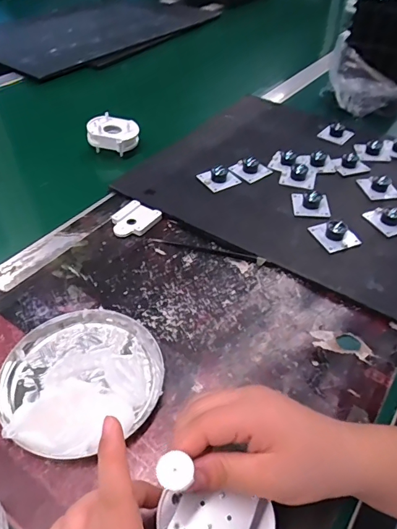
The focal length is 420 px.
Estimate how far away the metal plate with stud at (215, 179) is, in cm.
53.9
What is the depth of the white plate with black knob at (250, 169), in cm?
55.9
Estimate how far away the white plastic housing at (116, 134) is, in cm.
59.4
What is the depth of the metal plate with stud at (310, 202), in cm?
50.7
